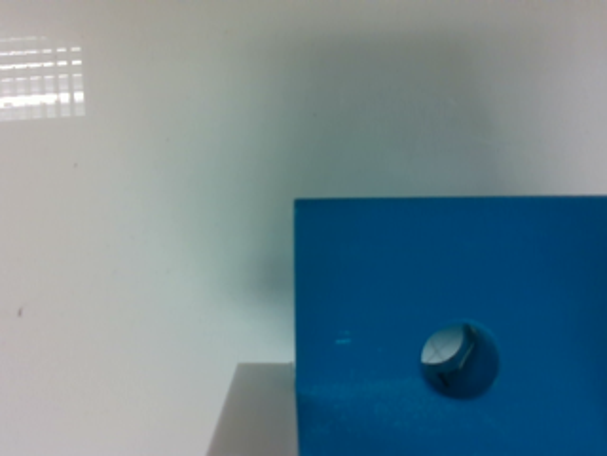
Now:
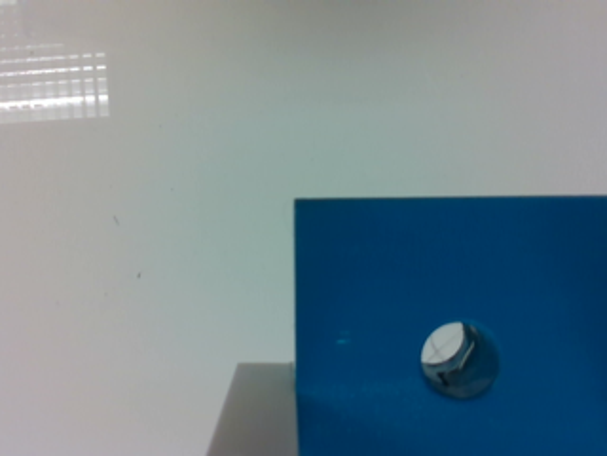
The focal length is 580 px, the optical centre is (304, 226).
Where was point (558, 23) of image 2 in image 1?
out of view
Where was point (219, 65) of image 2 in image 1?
out of view
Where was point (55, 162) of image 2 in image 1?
out of view
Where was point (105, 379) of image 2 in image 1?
out of view
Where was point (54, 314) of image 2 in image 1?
out of view
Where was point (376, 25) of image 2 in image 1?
out of view
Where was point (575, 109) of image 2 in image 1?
out of view
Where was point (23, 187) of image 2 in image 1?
out of view
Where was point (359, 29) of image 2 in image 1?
out of view
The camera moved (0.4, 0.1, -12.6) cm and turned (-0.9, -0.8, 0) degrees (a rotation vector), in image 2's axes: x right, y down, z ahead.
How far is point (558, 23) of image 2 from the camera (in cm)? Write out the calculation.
In image 1: out of view, so can't triangulate
Depth ≈ 29.4 cm
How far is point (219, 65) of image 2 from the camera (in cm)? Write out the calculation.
In image 1: out of view, so can't triangulate
Depth ≈ 29.8 cm
